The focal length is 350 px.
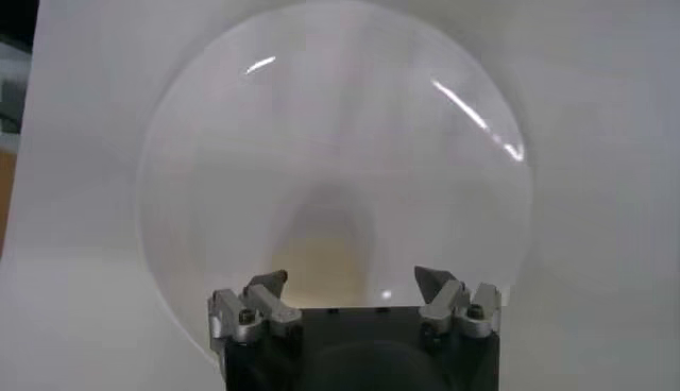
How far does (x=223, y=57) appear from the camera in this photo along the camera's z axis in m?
0.28

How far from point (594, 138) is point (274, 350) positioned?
0.34m

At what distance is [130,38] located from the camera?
0.30m

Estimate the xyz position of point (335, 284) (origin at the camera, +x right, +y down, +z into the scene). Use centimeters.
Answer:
(-0.6, 7.0, 29.7)

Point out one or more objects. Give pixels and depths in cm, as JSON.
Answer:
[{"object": "plate", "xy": [320, 138], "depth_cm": 30.3}]

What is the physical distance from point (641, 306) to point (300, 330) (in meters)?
0.33

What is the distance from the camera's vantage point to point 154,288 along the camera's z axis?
0.28m

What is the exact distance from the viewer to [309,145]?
0.30 meters

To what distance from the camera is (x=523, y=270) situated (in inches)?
12.18

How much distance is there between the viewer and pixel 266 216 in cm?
29.7

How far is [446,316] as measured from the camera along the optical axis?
149 millimetres

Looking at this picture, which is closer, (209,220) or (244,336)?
(244,336)

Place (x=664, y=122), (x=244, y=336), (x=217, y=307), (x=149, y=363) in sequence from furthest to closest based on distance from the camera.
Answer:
(x=664, y=122) > (x=149, y=363) > (x=217, y=307) > (x=244, y=336)

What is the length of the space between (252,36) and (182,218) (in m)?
0.16

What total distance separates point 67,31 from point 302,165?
23.6 centimetres

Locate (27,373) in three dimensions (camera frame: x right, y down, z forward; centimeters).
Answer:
(-25.8, 14.0, 28.4)

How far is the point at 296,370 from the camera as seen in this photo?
0.13m

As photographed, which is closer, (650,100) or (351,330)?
(351,330)
